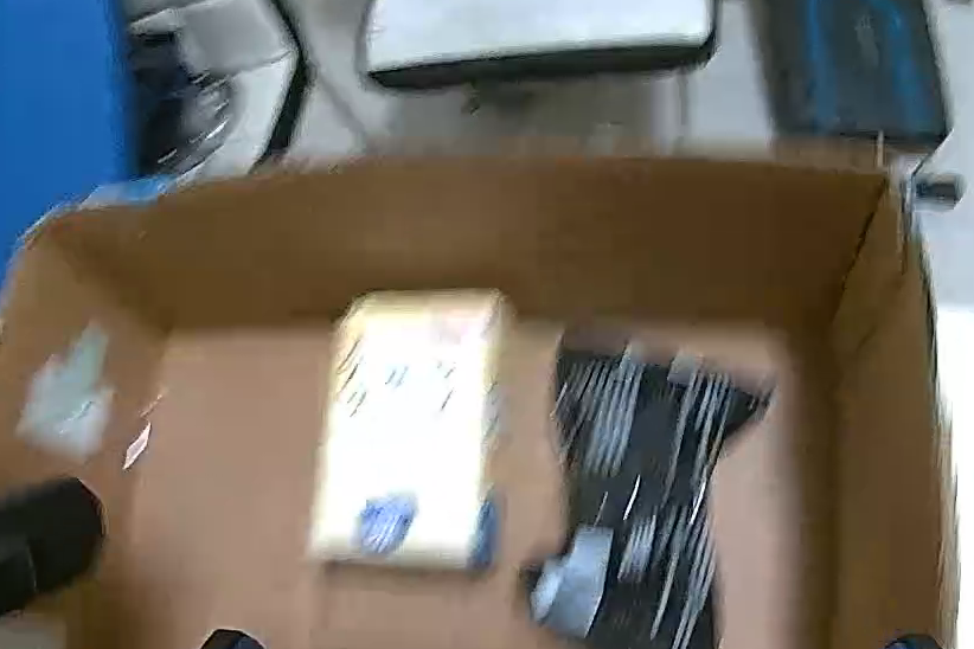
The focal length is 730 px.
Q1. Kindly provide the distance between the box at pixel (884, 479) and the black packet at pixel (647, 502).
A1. about 69 mm

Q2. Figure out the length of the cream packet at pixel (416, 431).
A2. about 85 mm

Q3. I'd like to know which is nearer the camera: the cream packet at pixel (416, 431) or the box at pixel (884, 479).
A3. the box

